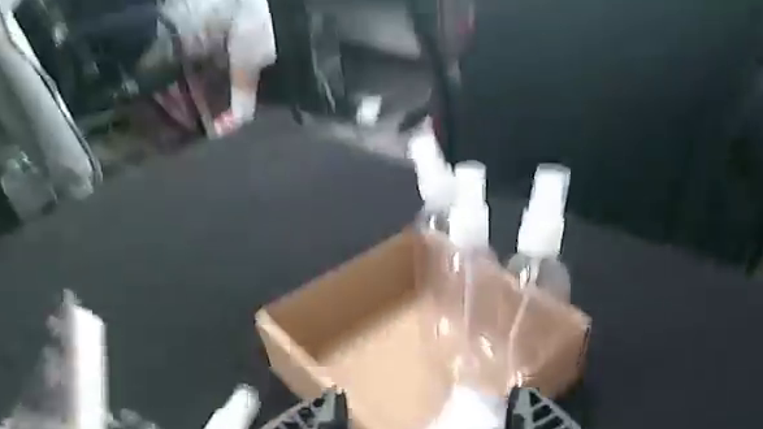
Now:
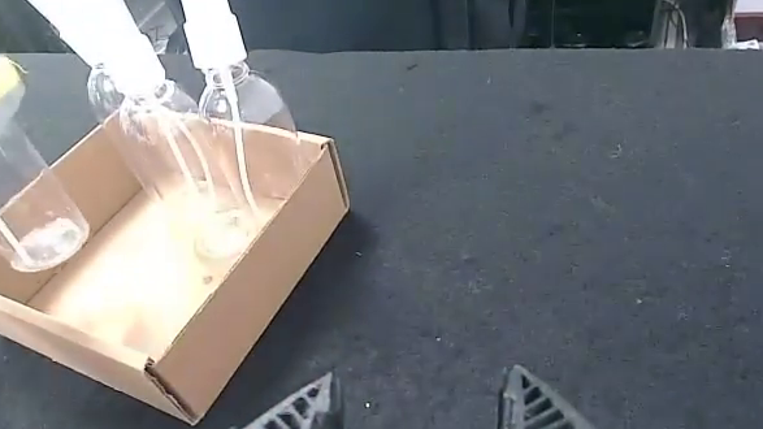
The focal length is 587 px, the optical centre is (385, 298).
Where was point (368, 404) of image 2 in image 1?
out of view
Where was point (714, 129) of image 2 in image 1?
out of view
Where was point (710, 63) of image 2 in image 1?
out of view
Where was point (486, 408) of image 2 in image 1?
out of view
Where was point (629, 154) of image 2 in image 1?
out of view
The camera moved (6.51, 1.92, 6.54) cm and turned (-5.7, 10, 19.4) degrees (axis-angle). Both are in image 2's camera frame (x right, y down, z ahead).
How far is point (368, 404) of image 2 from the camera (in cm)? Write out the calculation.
Match in image 1: out of view, so can't triangulate
Depth by eye: about 25.2 cm
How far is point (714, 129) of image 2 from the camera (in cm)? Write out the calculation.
Match in image 1: out of view, so can't triangulate
Depth by eye: about 31.5 cm
